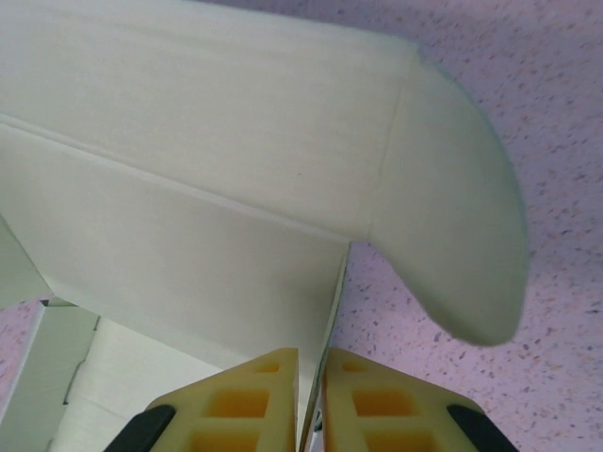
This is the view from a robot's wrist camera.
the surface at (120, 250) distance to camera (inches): 5
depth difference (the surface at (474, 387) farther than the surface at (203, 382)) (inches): 5
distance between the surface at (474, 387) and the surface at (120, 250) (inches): 7
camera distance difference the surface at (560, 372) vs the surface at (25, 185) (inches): 3
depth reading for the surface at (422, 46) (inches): 9
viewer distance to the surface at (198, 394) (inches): 3
